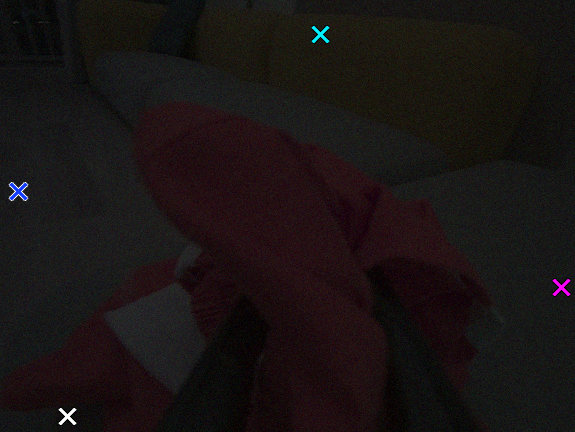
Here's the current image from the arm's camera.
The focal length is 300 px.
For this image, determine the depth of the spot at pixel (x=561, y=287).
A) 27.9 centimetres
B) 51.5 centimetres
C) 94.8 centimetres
A
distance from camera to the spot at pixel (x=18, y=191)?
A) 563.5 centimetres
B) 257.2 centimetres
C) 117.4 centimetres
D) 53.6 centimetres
C
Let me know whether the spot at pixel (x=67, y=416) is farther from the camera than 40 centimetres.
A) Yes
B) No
B
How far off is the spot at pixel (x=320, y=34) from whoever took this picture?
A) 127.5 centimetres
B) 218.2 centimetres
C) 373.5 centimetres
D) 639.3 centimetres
A
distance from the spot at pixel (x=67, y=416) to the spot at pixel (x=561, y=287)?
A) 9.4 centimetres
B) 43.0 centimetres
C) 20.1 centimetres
B
